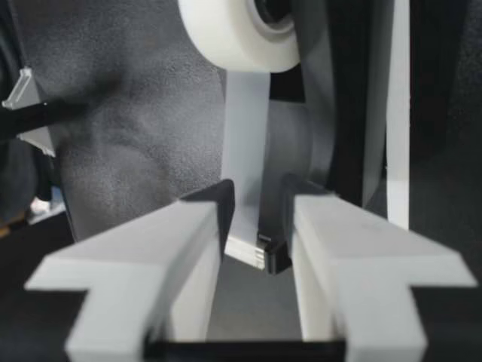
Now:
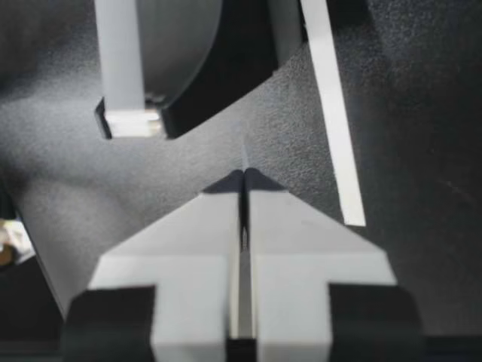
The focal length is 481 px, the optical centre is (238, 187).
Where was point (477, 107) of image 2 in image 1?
out of view
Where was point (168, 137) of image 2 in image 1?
[268, 271]
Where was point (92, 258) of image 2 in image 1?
hidden
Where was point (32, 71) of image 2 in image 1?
[108, 104]
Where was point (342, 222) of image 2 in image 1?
hidden
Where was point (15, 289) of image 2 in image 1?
[31, 244]
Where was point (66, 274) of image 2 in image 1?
hidden
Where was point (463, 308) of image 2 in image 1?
out of view
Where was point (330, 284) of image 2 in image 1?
on the gripper
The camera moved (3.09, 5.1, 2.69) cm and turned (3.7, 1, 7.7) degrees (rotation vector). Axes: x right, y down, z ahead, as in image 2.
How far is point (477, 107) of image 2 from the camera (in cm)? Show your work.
In image 1: out of view, so can't triangulate
Estimated depth ≈ 14.7 cm
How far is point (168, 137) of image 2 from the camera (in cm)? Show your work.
In image 1: (268, 271)
Lens distortion: small
Without the rotation = (268, 271) rotated by (-3.7, -1, -7.7) degrees = (273, 299)
Disparity in y = 299 - 137 = 162 px
Pixels from centre = 299 - 187 = 112 px
Depth = (focal length * move down - pixels from centre * move ahead) / disparity = (481 * 5.1 - 112 * 2.69) / 162 = (2453.1 - 301.28) / 162 = 2151.82 / 162 = 13.3 cm
